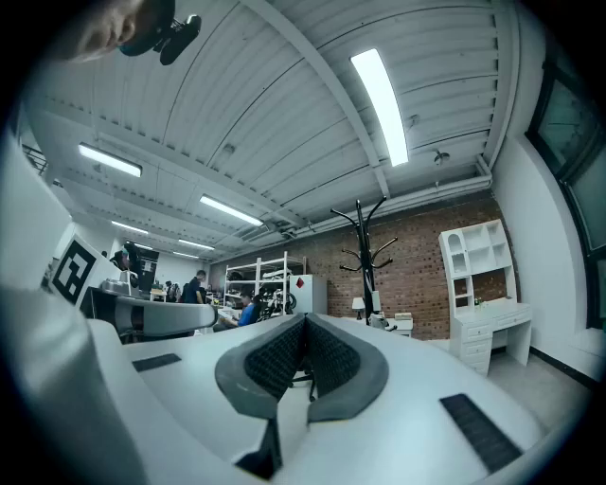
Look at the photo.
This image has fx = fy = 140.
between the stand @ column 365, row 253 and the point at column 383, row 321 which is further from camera The stand @ column 365, row 253
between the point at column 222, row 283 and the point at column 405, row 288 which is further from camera The point at column 222, row 283
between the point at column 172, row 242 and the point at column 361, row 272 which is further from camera The point at column 172, row 242
